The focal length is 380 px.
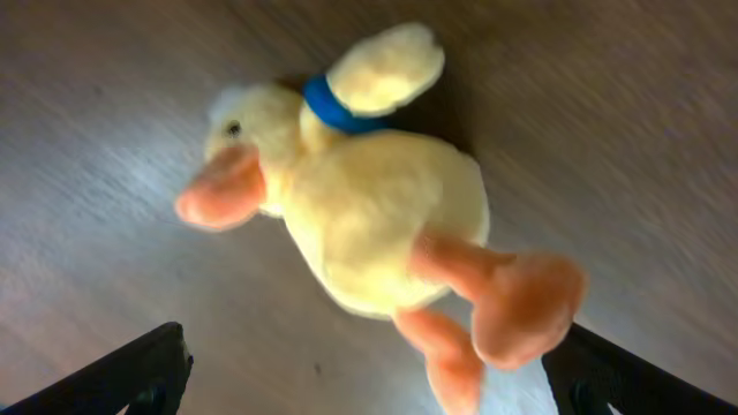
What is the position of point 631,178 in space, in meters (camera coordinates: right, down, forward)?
(0.110, -0.013, 0.156)

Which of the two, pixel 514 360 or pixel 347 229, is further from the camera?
pixel 347 229

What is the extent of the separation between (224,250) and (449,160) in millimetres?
147

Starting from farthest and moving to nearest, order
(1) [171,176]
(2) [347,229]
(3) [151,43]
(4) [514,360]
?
(1) [171,176], (3) [151,43], (2) [347,229], (4) [514,360]

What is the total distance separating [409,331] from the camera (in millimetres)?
128

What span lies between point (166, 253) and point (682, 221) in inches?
10.43

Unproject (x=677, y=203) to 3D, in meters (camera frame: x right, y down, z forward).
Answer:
(0.129, -0.002, 0.155)

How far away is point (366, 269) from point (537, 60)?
0.360 ft

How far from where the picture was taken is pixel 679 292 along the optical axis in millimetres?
166

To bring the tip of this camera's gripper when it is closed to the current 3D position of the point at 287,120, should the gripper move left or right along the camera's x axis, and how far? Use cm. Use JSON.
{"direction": "left", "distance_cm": 2.9}

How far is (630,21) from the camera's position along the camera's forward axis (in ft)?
0.458

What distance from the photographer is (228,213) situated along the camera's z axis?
0.433 ft

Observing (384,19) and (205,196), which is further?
(384,19)

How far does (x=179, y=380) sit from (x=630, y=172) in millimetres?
178

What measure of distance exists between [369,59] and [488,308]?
0.076 m

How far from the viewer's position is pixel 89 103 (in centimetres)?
20.4

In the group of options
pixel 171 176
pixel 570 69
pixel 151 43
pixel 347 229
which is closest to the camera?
pixel 347 229

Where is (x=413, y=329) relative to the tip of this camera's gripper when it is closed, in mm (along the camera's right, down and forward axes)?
(15, 7, 32)

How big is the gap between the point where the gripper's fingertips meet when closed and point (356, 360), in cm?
13.5

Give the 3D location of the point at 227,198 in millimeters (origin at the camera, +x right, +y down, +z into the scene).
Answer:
(-50, -3, 130)

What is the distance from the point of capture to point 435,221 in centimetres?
11.7

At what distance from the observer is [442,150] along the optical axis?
12.9 cm

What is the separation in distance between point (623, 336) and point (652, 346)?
1.4 cm

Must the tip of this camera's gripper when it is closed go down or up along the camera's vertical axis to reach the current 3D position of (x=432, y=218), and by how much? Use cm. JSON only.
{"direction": "up", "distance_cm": 3.1}

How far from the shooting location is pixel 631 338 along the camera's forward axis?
17.8cm

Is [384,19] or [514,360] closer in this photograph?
[514,360]

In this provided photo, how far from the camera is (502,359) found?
0.089 metres
